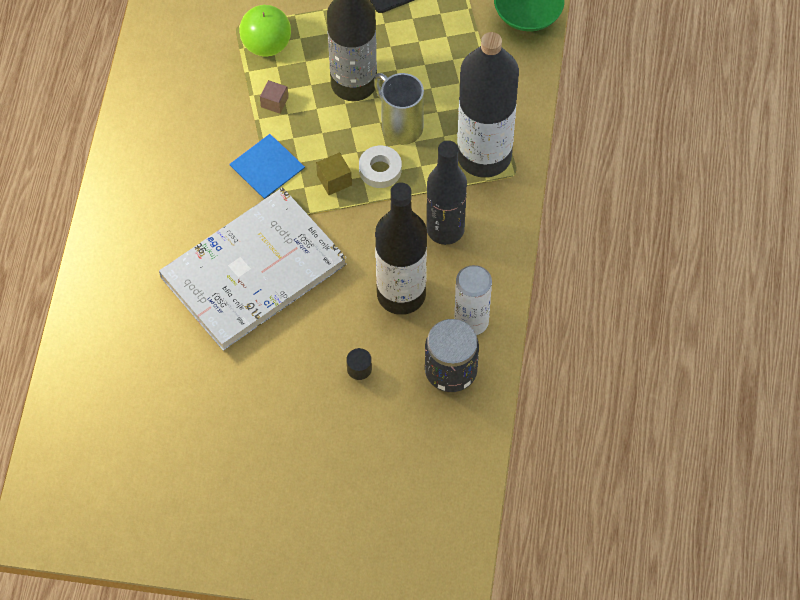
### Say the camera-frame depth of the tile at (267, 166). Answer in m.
3.3 metres

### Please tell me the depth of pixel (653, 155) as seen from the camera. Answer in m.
4.1 metres

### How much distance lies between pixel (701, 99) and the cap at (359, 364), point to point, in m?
1.4 metres

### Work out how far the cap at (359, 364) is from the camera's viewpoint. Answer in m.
3.1 metres

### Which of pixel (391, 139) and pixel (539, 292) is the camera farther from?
pixel (539, 292)

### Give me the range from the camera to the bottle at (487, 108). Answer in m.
3.1 metres

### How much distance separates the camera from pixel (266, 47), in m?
3.3 metres

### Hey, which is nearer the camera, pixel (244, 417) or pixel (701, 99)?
pixel (244, 417)

